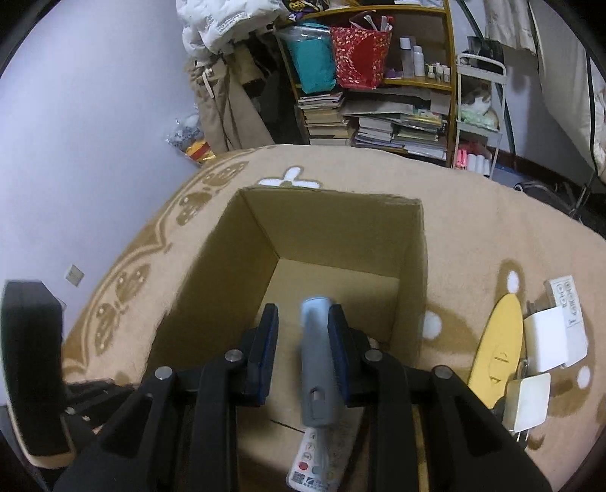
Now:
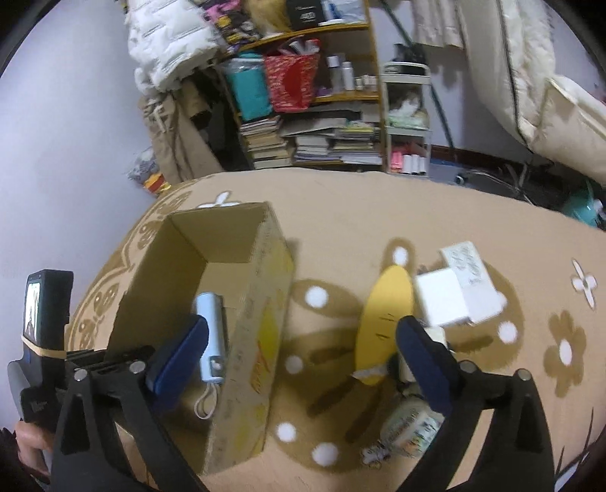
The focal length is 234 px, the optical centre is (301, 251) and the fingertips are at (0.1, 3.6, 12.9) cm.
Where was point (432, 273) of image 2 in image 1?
[546, 310]
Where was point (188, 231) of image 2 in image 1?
[262, 213]
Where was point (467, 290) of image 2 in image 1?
[567, 332]
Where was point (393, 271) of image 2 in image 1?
[508, 300]
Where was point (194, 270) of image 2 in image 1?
[263, 267]
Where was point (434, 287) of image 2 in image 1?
[547, 326]
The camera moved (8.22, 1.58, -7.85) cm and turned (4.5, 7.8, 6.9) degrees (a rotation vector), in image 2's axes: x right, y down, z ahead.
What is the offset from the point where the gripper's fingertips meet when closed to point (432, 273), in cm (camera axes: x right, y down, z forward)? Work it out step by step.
In image 1: (546, 310)
Lens distortion: too large to triangulate
Depth ≈ 23.1 cm
Right of the camera ≈ 14.6 cm
Down from the camera ≈ 2.5 cm
From the fingertips = (right, down, depth) - fingertips = (14.6, 2.5, 23.1) - (0.1, 3.6, 12.9) = (14.5, -1.1, 10.2) cm
Would the fingertips close on that exact spot? no
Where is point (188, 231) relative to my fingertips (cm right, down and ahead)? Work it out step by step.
In image 1: (262, 213)
Lens distortion: too large to triangulate
Depth ≈ 27.7 cm
Right of the camera ≈ -14.6 cm
Down from the camera ≈ -2.7 cm
From the fingertips = (right, down, depth) - fingertips = (-14.6, -2.7, 27.7) - (0.1, 3.6, 12.9) = (-14.7, -6.3, 14.8) cm
Would the fingertips close on that exact spot? no
